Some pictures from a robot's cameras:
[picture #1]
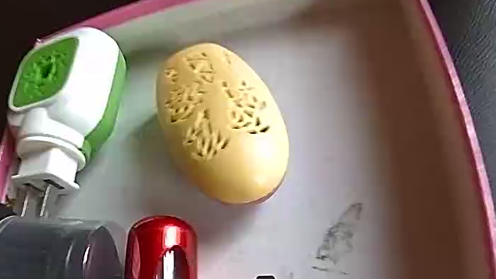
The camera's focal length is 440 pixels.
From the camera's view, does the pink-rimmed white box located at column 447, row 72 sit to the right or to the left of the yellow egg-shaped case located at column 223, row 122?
right

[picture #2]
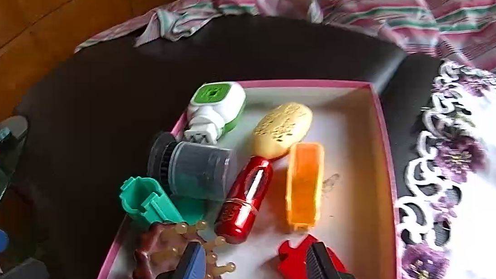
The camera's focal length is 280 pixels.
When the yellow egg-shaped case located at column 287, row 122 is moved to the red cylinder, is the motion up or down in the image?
down

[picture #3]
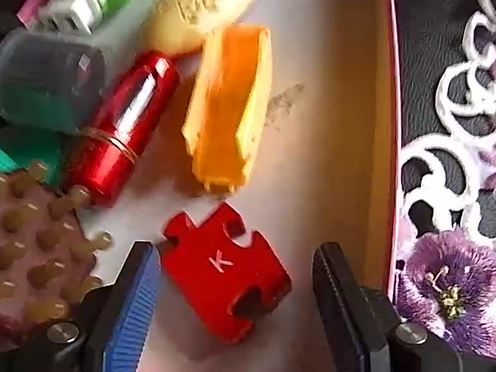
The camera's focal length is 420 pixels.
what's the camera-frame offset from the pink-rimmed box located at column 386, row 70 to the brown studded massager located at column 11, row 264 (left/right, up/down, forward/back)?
left 5 inches, down 3 inches, back 2 inches

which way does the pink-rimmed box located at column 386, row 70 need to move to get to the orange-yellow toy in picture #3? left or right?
left

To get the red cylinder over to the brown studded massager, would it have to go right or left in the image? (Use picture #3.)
left

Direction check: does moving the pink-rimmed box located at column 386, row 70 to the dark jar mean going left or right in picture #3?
left

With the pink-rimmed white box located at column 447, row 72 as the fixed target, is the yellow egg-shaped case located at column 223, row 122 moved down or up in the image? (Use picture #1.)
up

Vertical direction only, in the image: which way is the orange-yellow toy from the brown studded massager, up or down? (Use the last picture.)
up

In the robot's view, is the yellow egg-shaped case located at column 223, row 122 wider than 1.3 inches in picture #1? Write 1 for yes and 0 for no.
1

